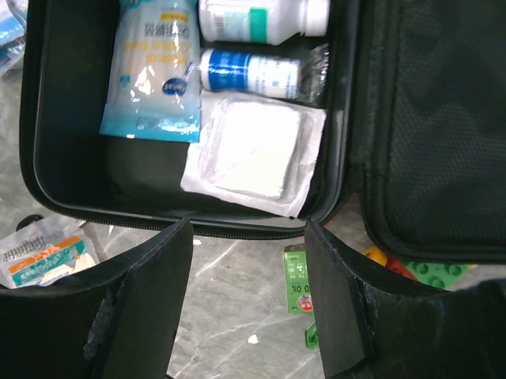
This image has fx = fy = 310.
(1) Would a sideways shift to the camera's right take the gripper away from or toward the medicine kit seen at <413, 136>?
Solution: Toward.
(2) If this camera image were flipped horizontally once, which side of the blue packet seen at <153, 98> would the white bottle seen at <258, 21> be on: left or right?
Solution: Left.
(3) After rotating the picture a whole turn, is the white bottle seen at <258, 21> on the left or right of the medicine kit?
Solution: Left.
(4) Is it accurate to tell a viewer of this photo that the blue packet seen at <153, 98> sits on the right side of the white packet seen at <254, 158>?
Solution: No.
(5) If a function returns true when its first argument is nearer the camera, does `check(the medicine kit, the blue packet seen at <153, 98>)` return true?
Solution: Yes.
